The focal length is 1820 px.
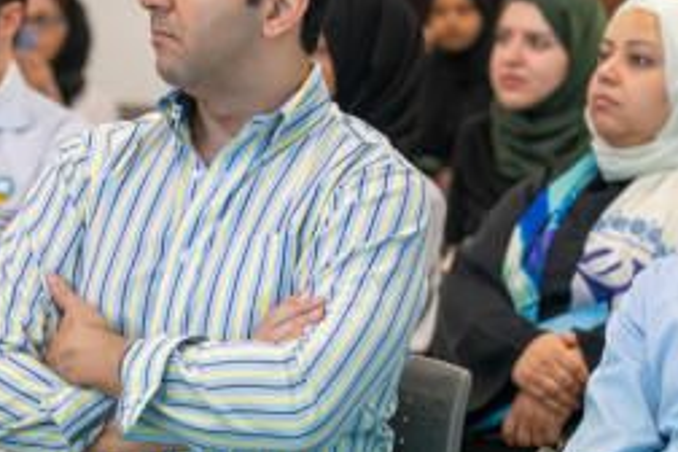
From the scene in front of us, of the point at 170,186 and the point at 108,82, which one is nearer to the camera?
the point at 170,186

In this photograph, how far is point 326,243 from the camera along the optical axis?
2144 mm

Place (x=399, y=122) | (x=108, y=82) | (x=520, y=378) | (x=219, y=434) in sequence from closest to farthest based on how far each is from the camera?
(x=219, y=434) → (x=520, y=378) → (x=399, y=122) → (x=108, y=82)

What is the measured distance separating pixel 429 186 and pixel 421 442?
345 millimetres

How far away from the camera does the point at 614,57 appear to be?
3.17 m

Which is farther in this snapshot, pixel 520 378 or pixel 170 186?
pixel 520 378

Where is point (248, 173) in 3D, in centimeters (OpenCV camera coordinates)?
(-11, -6, 226)

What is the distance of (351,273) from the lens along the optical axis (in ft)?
6.90

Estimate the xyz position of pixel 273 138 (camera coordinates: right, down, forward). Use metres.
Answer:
(-0.08, -0.11, 2.27)

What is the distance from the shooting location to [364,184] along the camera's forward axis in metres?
2.19

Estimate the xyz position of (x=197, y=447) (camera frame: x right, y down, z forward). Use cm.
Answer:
(-16, 25, 206)

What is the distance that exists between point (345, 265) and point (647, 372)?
38cm

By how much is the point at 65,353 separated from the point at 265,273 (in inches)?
10.1

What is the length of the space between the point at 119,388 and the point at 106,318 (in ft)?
0.56

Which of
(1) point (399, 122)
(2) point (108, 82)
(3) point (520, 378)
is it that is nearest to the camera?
(3) point (520, 378)

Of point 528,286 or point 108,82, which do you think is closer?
point 528,286

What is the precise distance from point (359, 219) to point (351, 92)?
4.57ft

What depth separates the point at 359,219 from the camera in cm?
214

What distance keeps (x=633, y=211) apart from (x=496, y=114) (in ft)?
3.48

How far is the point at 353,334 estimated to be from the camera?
6.69 ft

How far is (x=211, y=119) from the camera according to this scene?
2336 millimetres

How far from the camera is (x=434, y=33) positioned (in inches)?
210

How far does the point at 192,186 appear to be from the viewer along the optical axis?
7.47 ft
